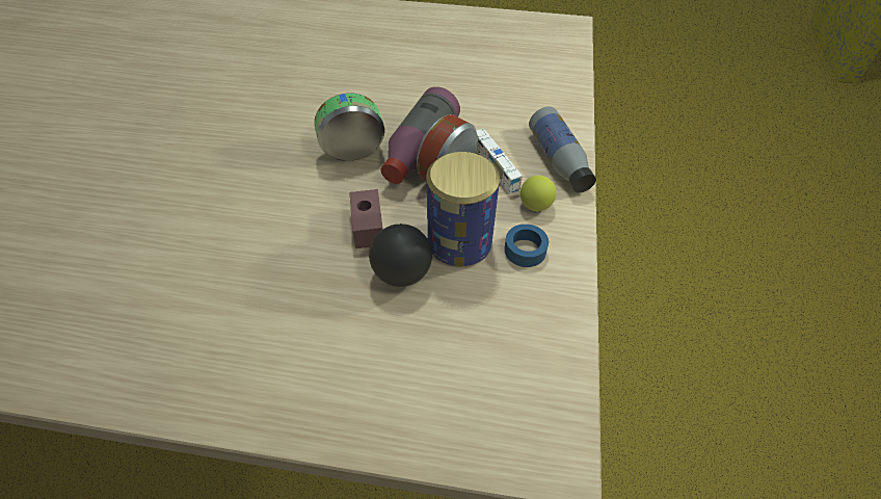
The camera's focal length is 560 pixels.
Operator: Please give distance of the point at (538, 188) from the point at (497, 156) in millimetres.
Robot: 83
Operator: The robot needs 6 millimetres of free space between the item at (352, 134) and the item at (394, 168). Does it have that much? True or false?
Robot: True
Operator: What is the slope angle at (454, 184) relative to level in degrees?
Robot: 0
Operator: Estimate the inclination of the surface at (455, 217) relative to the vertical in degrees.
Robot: 0
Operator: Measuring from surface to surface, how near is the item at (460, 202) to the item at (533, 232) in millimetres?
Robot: 15
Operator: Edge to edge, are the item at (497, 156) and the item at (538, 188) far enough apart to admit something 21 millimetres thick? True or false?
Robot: False
